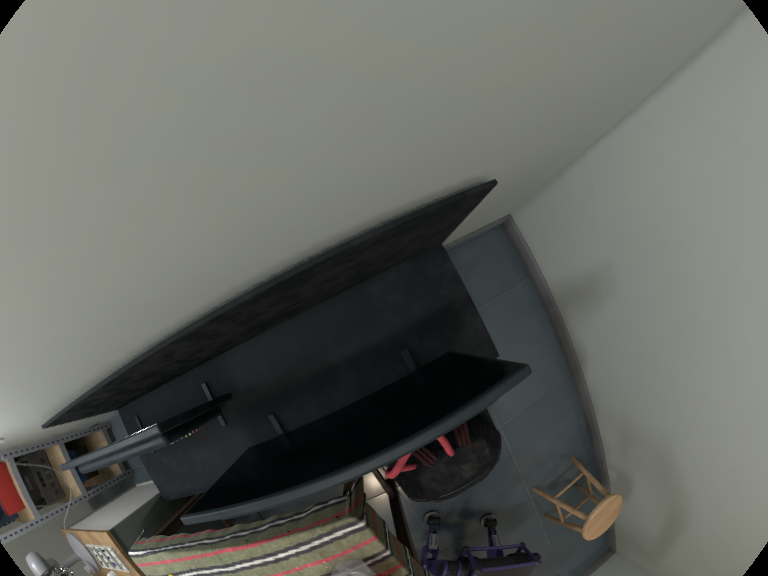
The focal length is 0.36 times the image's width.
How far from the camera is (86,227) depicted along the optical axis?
12.5cm

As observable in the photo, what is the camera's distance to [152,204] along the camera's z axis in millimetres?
165

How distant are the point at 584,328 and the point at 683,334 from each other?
54.7cm

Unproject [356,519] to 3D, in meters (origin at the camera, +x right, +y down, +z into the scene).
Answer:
(-0.056, 0.475, 0.428)

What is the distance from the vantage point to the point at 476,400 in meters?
0.393

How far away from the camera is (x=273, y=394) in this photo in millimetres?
796

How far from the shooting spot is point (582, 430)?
1242 mm

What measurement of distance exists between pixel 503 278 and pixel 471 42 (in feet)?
4.264

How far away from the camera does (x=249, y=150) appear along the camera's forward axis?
185 millimetres

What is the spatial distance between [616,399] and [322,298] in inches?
57.63

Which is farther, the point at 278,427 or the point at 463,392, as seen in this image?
the point at 278,427

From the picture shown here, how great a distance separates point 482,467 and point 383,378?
0.405 meters

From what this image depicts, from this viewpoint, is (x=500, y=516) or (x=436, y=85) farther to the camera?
(x=500, y=516)

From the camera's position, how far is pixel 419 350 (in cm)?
86.2

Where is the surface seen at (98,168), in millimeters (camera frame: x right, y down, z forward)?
(-186, -78, 99)

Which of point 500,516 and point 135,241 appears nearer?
point 135,241

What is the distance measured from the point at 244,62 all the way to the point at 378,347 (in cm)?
81.0

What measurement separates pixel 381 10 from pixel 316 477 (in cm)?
54.6

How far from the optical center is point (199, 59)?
9.0 centimetres

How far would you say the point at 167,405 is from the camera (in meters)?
0.741

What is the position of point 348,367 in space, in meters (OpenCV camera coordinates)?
(-0.110, 0.247, 0.834)

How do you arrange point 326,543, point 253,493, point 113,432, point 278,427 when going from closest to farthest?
1. point 253,493
2. point 326,543
3. point 278,427
4. point 113,432

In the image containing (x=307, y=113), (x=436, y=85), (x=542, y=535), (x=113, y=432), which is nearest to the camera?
(x=307, y=113)
